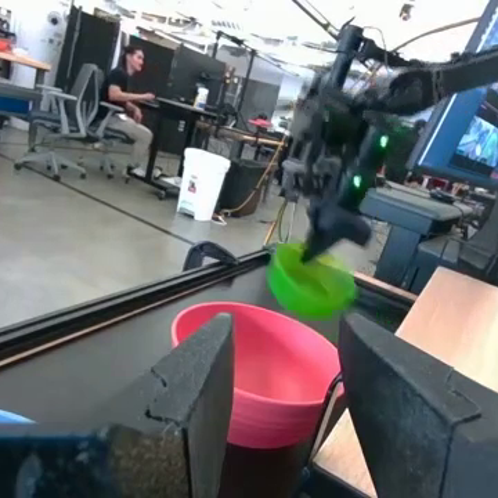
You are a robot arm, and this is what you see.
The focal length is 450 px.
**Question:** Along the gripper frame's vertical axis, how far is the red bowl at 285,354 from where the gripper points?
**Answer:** Down: 18.1 centimetres.

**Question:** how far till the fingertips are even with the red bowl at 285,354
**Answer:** 27.2 centimetres.

